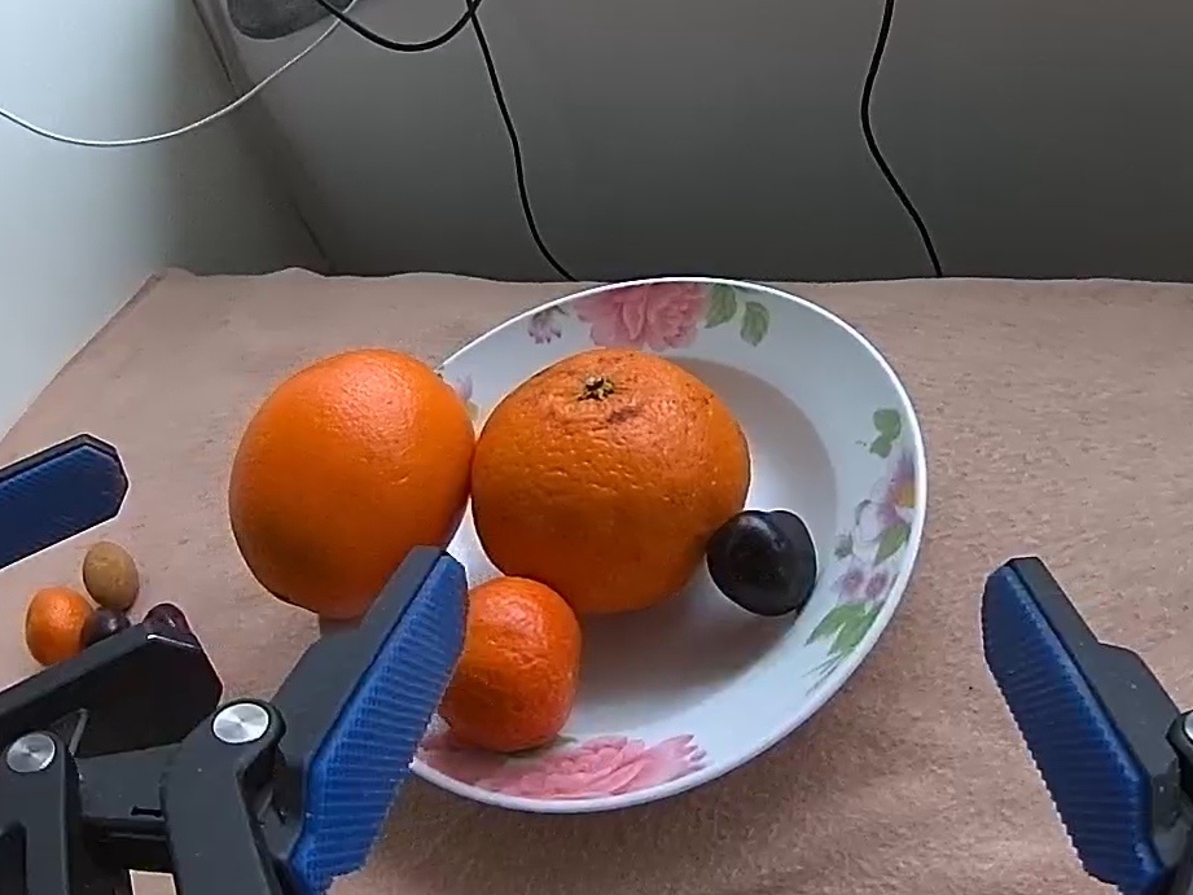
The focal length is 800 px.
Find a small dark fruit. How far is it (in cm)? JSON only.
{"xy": [761, 555], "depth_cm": 18.4}
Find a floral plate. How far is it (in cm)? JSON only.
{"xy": [696, 683], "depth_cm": 18.5}
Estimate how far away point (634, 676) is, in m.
0.194
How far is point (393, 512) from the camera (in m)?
0.180
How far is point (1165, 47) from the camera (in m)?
0.322
